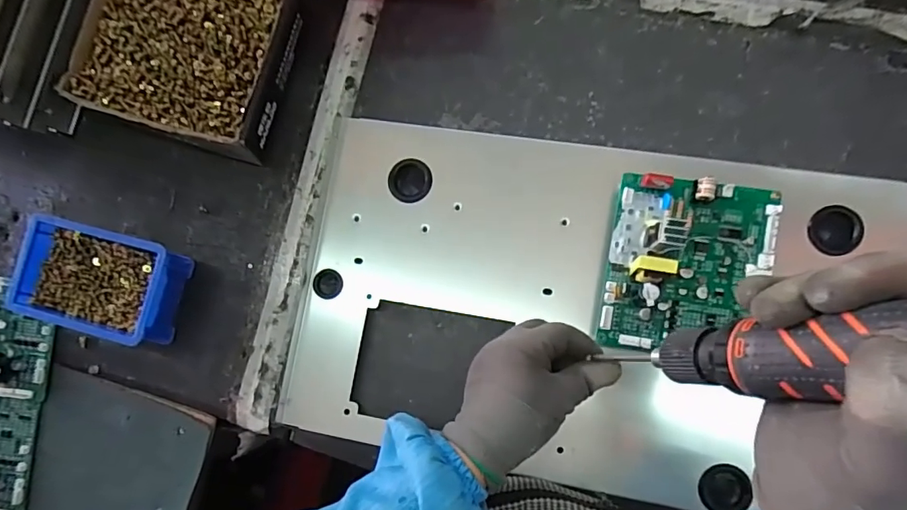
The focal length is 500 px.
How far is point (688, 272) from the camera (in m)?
0.390
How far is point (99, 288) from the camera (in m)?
0.471
